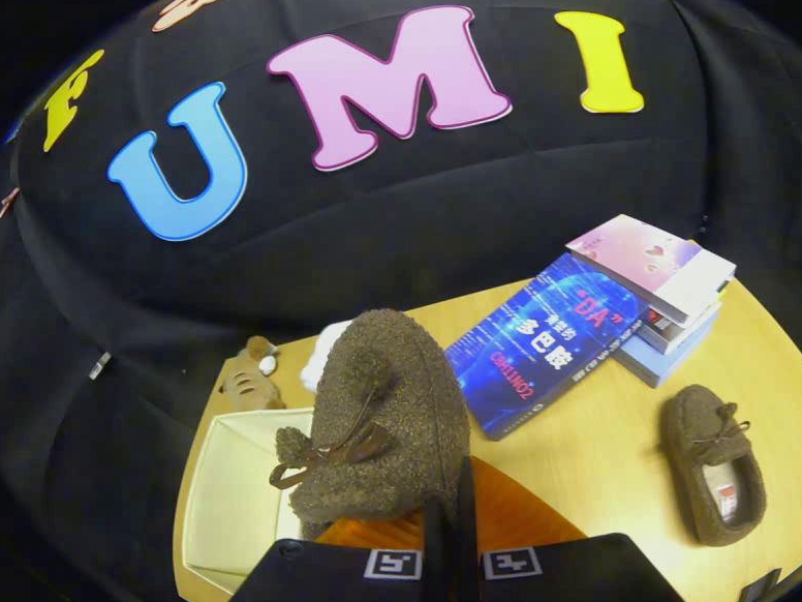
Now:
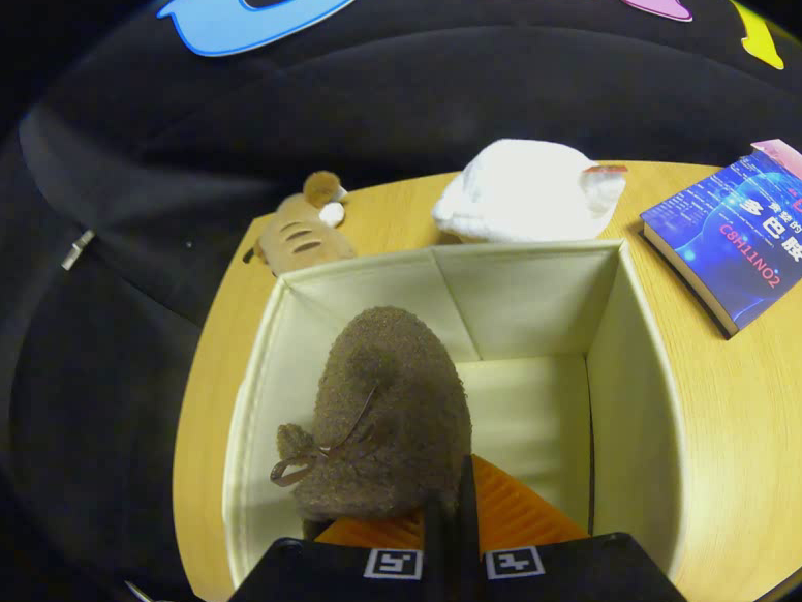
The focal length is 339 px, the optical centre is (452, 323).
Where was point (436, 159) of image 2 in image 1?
[336, 315]
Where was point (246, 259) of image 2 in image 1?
[221, 390]
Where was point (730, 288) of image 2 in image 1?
[487, 406]
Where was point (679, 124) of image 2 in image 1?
[523, 242]
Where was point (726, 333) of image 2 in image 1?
[491, 438]
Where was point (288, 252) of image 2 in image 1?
[237, 394]
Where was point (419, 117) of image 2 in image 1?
[314, 287]
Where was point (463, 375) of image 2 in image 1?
hidden
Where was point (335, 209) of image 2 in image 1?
[269, 360]
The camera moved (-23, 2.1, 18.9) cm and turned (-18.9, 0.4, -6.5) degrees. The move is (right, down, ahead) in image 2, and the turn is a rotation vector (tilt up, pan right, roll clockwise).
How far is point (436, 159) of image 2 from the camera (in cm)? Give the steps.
Same point in image 1: (336, 315)
Lens distortion: too large to triangulate
Estimated depth ≈ 51.0 cm
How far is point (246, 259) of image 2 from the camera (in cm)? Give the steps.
Same point in image 1: (221, 390)
Lens distortion: too large to triangulate
Estimated depth ≈ 53.7 cm
